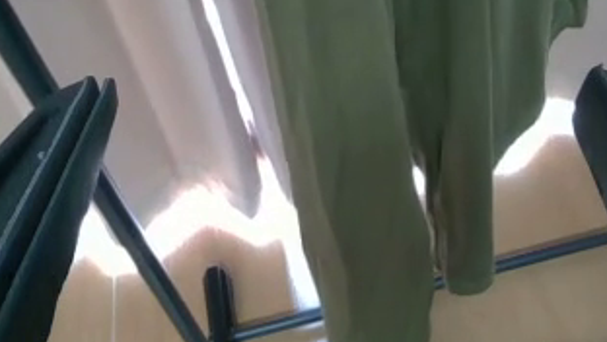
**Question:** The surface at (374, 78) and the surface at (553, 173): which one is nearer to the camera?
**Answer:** the surface at (374, 78)

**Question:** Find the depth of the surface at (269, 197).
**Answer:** 98.2 cm

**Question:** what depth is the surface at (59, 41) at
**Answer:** 74.0 cm

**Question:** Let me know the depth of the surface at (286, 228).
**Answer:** 100.1 cm

